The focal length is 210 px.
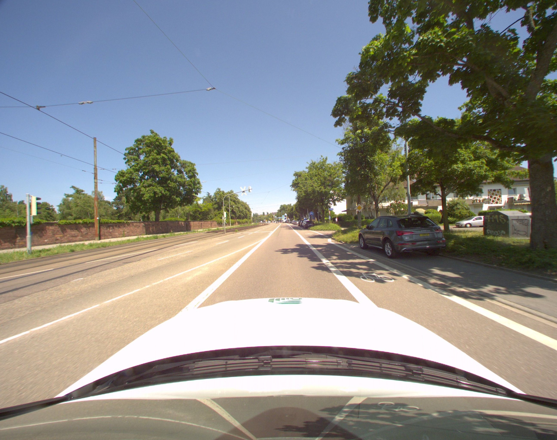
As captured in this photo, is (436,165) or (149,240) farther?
(149,240)

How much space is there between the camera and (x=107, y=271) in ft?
24.5

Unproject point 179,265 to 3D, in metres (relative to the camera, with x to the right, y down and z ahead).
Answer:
(-3.91, 1.76, 7.93)

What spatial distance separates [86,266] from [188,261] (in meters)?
4.21

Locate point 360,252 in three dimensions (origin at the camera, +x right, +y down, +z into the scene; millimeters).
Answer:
(3762, 1590, 10009)

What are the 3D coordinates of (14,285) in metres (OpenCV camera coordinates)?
(-7.79, 1.92, 6.06)

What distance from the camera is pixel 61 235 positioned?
19095 mm

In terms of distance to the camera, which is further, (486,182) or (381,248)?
(486,182)

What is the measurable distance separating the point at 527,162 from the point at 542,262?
2.80 metres

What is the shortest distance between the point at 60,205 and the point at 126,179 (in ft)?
211

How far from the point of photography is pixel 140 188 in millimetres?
29579

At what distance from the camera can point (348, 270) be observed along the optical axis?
6297 mm

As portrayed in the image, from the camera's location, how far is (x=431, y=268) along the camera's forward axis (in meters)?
6.27

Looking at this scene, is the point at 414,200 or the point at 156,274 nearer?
the point at 156,274

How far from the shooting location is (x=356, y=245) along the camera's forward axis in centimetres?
1265

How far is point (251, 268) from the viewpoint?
6.77 m

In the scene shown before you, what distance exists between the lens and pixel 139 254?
37.8ft

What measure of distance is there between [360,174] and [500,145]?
31.7 feet

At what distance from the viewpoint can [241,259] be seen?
8391 millimetres

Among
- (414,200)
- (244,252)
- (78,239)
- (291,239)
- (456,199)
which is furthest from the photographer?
(414,200)

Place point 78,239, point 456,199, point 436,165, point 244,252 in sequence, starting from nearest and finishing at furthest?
point 244,252 → point 436,165 → point 78,239 → point 456,199

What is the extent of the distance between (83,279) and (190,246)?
335 inches

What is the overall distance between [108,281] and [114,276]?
82cm
